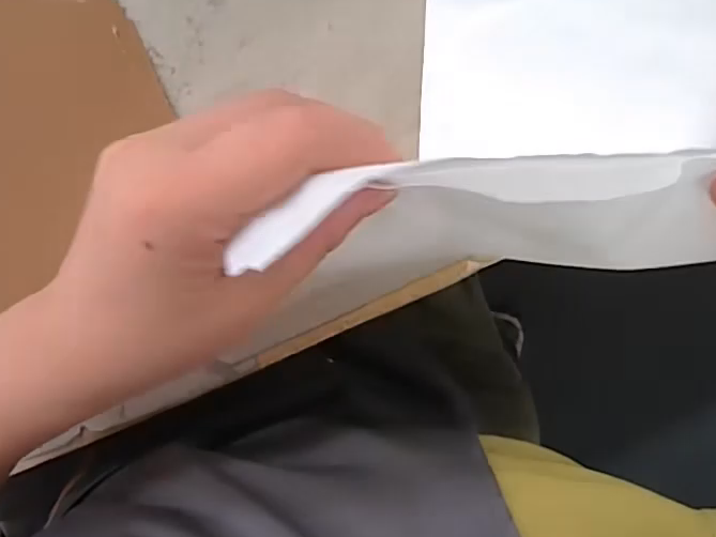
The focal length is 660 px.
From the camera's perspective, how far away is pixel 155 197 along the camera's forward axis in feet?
0.55

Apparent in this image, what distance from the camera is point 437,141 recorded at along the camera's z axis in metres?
0.28

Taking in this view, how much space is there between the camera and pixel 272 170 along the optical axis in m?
0.17

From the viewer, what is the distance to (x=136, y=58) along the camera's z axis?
0.954 feet

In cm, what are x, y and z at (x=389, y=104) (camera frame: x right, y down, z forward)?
(1.3, -7.0, 27.7)

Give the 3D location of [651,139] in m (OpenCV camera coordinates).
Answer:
(0.128, -0.056, 0.266)

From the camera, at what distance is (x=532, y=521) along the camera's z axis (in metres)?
0.24

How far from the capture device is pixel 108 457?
1.225 feet

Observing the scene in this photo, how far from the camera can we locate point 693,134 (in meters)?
0.26

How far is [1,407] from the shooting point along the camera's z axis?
0.21 m

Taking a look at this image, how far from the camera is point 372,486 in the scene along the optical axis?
0.874 feet

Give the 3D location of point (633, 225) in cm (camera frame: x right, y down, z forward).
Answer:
(9.9, -1.5, 22.4)
